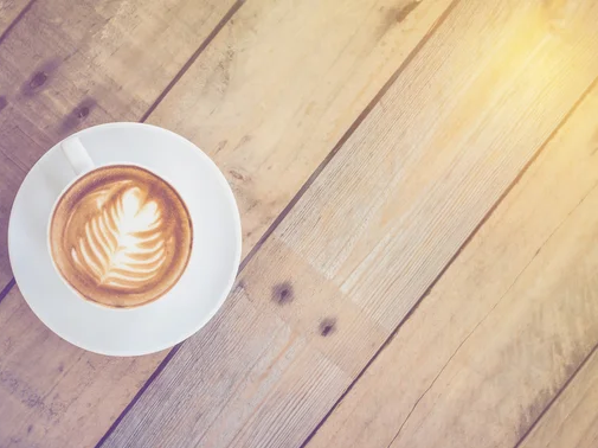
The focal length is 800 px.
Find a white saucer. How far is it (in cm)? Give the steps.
Pixel: (191, 283)
Endpoints: (30, 305), (226, 184)
Size in pixels = √((226 − 30)² + (305 − 184)²) = 230 px
Actual size ≈ 14.9 cm
Depth = focal length × actual size ÷ size in pixels = 800 × 14.9 ÷ 230 = 51.8 cm
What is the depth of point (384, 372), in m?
0.56
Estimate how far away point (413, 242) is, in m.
0.55
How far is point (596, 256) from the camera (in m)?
0.56
